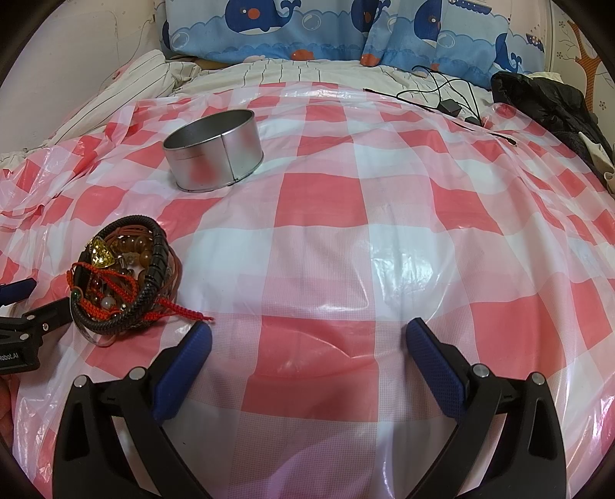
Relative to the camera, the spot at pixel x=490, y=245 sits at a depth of 12.3 centimeters.
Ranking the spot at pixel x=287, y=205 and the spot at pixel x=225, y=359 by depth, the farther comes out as the spot at pixel x=287, y=205.
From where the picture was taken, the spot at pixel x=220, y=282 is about 12.1 centimeters away.
